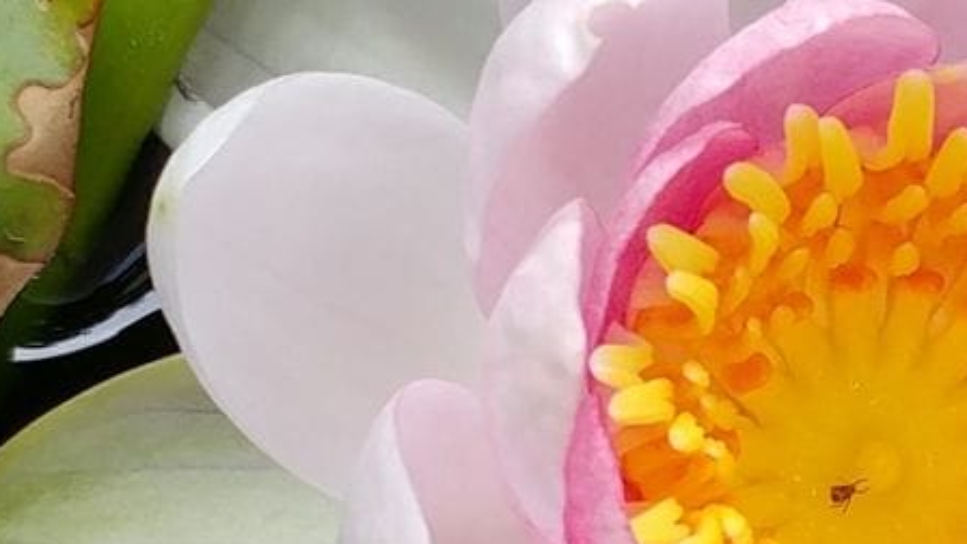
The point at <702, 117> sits 22.2cm from the camera.
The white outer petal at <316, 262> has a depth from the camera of 22.4cm.
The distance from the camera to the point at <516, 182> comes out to 21.9cm.
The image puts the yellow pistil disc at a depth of 25.0cm.
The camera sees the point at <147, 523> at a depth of 23.6cm.
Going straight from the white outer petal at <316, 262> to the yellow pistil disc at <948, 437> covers 4.9cm.
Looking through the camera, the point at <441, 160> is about 22.8cm away.
